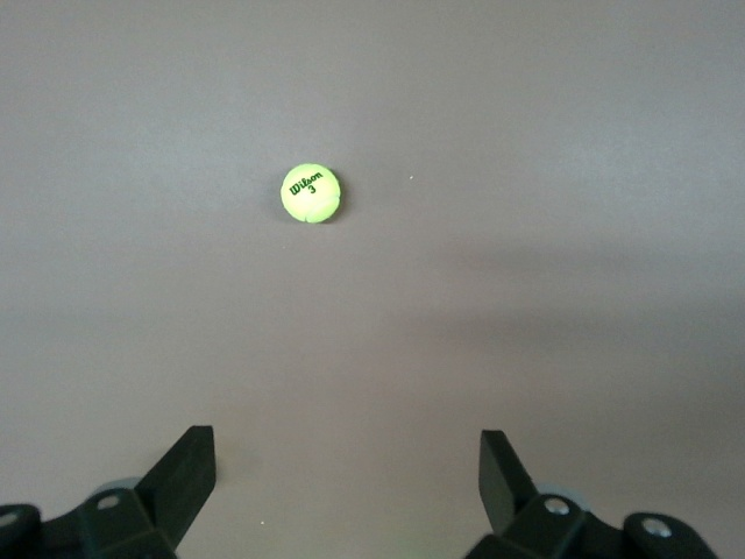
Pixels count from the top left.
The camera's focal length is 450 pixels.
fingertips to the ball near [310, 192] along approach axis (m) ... 0.357
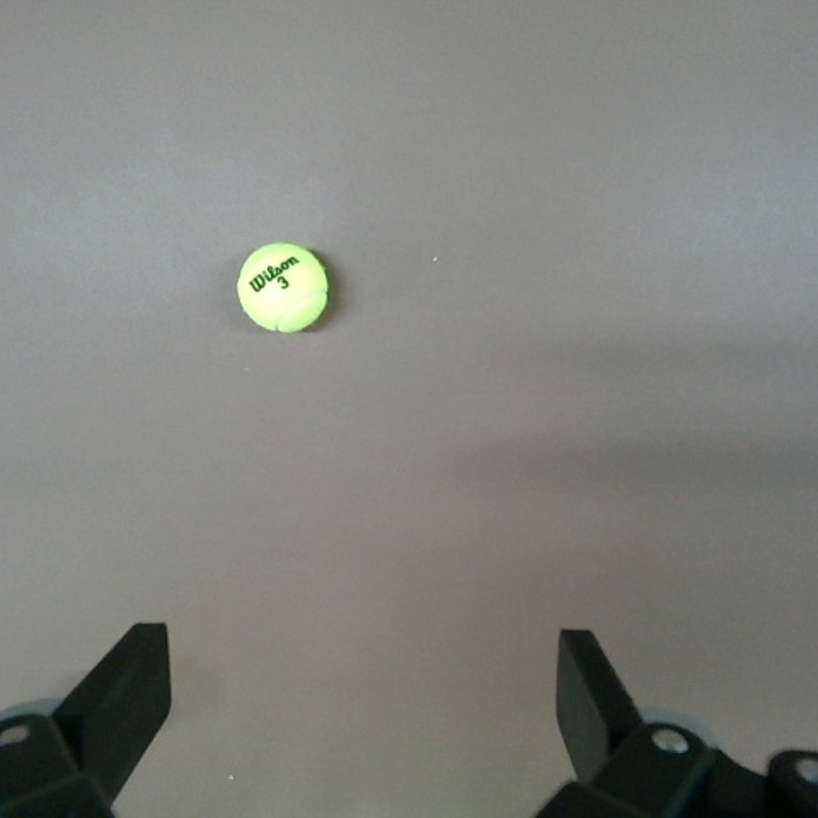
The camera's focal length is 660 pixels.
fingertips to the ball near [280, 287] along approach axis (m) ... 0.339
